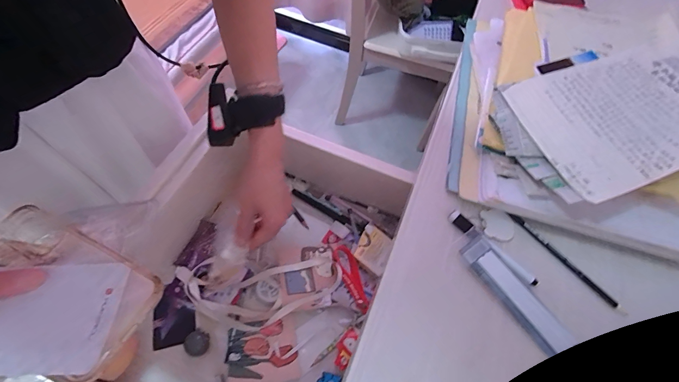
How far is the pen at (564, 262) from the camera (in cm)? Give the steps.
Edge pixels: (510, 213), (619, 308)
Actual span parallel to the image plane ~ 15.4 cm
Apparent span = sqrt((619 - 510)**2 + (308 - 213)**2) = 145 px
Focal length ~ 330 px
Depth = focal length * actual span / apparent span = 330 * 15.4 / 145 = 35.0 cm
